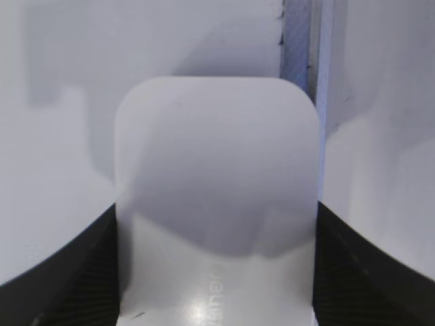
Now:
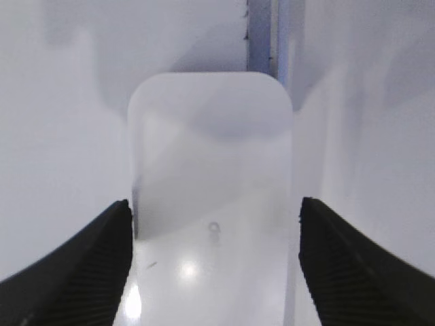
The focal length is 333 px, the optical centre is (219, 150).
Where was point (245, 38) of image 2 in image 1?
[280, 43]
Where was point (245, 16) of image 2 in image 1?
[280, 18]
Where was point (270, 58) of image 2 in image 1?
[308, 67]
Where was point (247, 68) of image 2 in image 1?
[279, 79]
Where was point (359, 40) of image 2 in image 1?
[413, 50]
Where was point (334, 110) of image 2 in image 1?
[379, 132]
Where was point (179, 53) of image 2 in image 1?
[200, 59]
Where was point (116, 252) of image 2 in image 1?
on the gripper
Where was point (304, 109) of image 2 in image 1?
[344, 130]
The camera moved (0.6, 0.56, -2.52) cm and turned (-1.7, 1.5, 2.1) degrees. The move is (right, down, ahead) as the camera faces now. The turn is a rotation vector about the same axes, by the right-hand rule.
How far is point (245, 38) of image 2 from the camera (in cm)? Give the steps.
Same point in image 1: (280, 43)
Lens distortion: small
Without the rotation = (280, 43) rotated by (1.7, -1.5, -2.1) degrees = (267, 30)
Shift in x = 267 - 245 = 22 px
Pixels from centre = 267 - 219 = 48 px
Depth = (focal length × move right - pixels from centre × move ahead) / shift = (333 × 0.6 - 48 × (-2.52)) / 22 = (199.8 - (-120.96)) / 22 = 320.76 / 22 = 14.6 cm
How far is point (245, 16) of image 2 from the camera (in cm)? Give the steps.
Same point in image 1: (280, 18)
Lens distortion: small
Without the rotation = (280, 18) rotated by (1.7, -1.5, -2.1) degrees = (267, 5)
Shift in x = 267 - 245 = 22 px
Pixels from centre = 267 - 219 = 48 px
Depth = (focal length × move right - pixels from centre × move ahead) / shift = (333 × 0.6 - 48 × (-2.52)) / 22 = (199.8 - (-120.96)) / 22 = 320.76 / 22 = 14.6 cm
